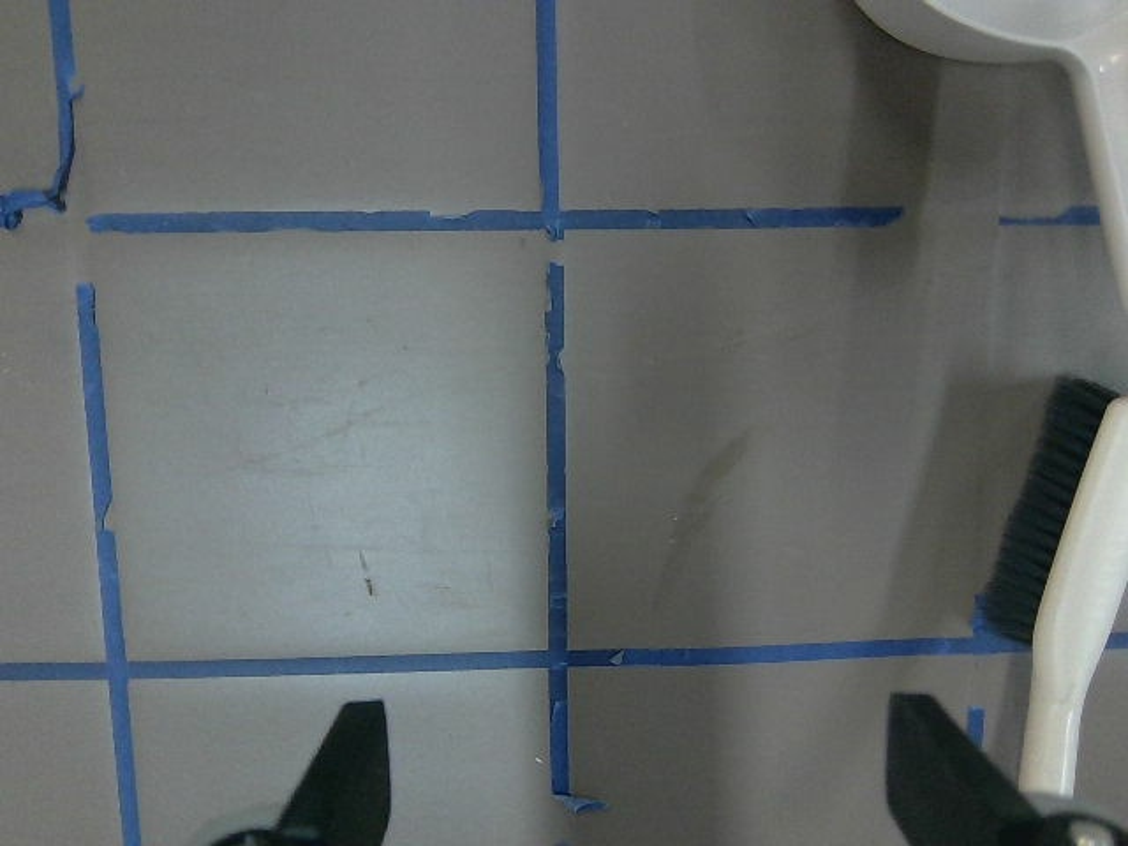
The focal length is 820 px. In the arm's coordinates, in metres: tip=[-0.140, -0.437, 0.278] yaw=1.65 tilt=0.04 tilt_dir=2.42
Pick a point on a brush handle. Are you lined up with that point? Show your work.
Brush handle: at (1083, 594)
Spot straight below the gripper: (580, 489)
Error right in the image ≈ 0.244 m
Error up in the image ≈ -0.049 m
Image right, in the arm's axes = (cos(yaw), sin(yaw)) = (cos(1.65), sin(1.65)) = (-0.079, 0.997)
Image up, in the arm's axes = (-sin(yaw), cos(yaw)) = (-0.997, -0.079)
Move = error right × image right + error up × image up = 0.244 × (-0.079, 0.997) + (-0.049) × (-0.997, -0.079) = (0.030, 0.247) m
Goal = tip + move = (-0.140, -0.437) + (0.030, 0.247) = (-0.110, -0.190) m
Distance to move = √(0.030² + 0.247²) = 0.249 m
Lined up (within 0.02 m)? 0.249 ≥ 0.02, so no
